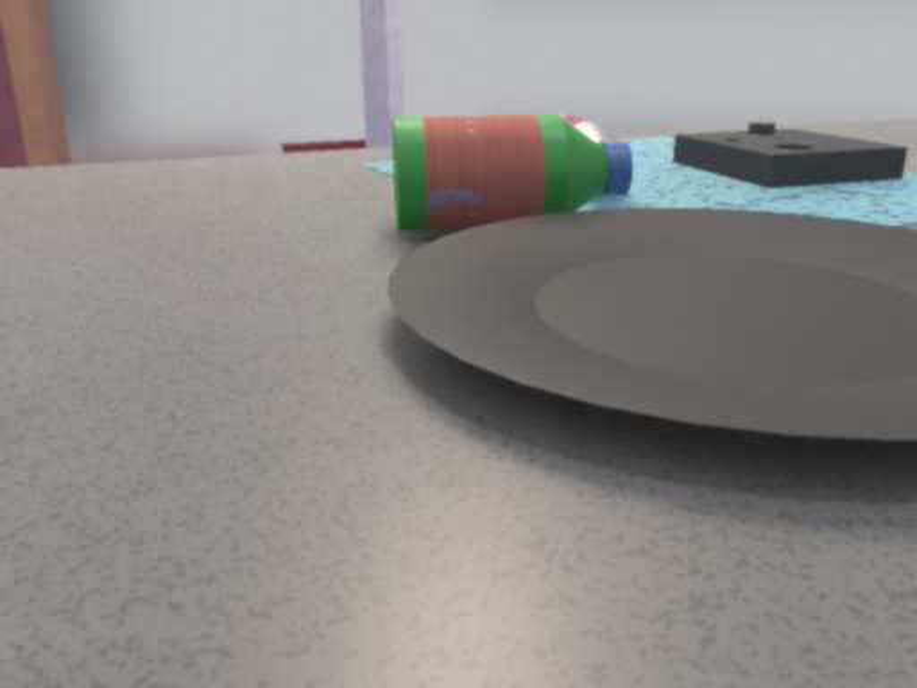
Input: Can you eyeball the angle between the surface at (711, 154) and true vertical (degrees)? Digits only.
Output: 0
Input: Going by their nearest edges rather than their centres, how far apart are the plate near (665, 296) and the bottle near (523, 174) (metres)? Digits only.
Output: 0.010
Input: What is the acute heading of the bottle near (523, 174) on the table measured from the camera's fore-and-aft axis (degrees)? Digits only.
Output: 84
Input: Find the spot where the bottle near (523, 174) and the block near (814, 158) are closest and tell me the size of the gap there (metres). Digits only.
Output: 0.151
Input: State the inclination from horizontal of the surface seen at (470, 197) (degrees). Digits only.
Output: 73
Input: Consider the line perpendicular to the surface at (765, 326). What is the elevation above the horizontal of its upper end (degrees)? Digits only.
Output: 90
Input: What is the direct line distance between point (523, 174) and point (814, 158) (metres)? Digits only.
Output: 0.261
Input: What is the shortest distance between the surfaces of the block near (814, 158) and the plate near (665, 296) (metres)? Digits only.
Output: 0.156
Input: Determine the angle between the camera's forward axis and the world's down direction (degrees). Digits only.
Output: 69
